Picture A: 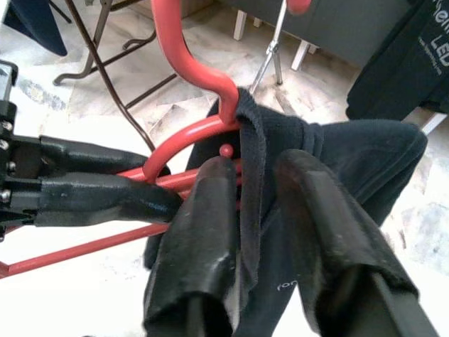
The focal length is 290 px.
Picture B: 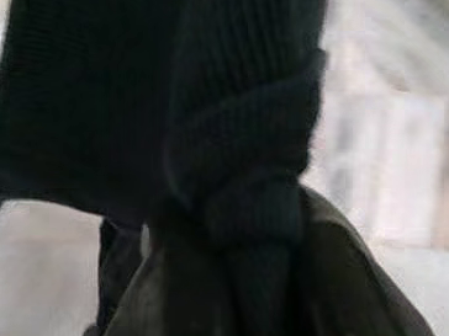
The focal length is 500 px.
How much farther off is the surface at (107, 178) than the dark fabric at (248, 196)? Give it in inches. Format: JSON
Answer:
{"estimate_in": 1.4}
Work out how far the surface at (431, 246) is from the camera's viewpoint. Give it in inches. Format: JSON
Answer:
{"estimate_in": 35.0}
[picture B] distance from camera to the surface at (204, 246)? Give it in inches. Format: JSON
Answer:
{"estimate_in": 2.6}
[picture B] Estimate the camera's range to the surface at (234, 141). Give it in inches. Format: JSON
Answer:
{"estimate_in": 2.7}
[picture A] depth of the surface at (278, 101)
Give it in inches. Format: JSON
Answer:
{"estimate_in": 51.6}
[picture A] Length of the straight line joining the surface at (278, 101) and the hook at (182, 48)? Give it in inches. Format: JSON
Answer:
{"estimate_in": 50.2}
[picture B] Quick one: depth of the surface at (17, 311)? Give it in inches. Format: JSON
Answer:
{"estimate_in": 27.5}
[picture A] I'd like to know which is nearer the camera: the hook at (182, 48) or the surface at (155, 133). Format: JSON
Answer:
{"estimate": "hook at (182, 48)"}
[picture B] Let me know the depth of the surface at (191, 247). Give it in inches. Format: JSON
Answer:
{"estimate_in": 2.6}
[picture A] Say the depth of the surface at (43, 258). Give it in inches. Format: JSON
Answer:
{"estimate_in": 6.9}
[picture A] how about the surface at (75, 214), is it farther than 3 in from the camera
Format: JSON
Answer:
{"estimate": true}
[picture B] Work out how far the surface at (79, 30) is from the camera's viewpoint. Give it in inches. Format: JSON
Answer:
{"estimate_in": 3.6}
